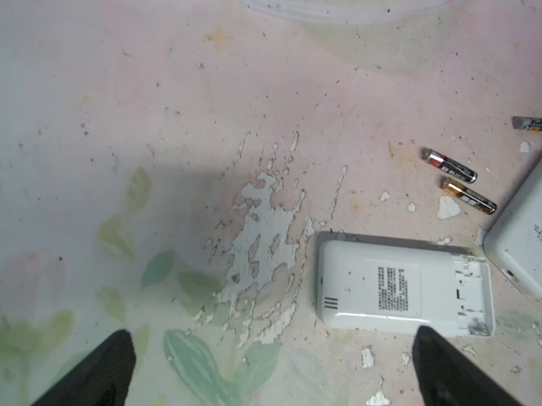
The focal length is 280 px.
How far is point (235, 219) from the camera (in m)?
0.21
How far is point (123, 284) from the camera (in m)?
0.19
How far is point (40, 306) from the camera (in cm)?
18.1
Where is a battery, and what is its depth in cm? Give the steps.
Position in the image: (452, 186)
Endpoints: (442, 181), (495, 211)
Apparent span = sqrt((495 - 442)^2 + (211 - 181)^2) = 61 px
Real span ≈ 4.7 cm
Depth = focal length * real span / apparent span = 280 * 4.7 / 61 = 21.6 cm
